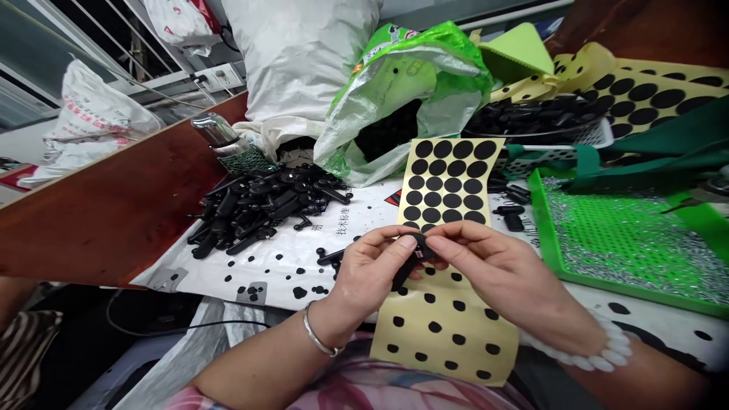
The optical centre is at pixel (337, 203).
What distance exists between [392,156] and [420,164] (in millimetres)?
60

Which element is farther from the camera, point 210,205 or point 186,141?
point 186,141

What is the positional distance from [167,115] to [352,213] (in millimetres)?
1242

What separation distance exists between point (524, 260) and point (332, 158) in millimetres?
343

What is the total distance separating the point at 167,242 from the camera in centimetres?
36.9

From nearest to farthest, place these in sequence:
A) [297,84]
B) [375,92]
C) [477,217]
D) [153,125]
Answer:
1. [375,92]
2. [477,217]
3. [297,84]
4. [153,125]

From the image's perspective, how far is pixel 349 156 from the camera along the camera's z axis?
44.8 centimetres

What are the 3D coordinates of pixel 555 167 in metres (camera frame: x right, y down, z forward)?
(0.359, -0.079, 0.292)

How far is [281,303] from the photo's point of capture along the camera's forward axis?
0.27 metres

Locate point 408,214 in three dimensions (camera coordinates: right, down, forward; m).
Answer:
(0.130, 0.026, 0.330)

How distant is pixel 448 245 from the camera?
0.498ft

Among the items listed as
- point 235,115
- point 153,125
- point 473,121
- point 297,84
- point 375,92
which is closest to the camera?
point 375,92

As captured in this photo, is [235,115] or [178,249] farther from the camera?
[235,115]

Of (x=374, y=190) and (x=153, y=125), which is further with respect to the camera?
(x=153, y=125)

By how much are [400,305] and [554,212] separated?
29.9cm

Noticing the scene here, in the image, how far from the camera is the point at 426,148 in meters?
0.33

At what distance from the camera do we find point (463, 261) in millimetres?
140

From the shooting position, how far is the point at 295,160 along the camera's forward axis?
0.59m

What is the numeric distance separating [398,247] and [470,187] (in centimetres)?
26.6

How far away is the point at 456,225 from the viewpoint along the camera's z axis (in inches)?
6.50

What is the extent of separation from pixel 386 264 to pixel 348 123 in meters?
0.27

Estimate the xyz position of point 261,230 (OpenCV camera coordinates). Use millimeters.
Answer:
(-155, 71, 357)

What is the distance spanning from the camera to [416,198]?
341 mm
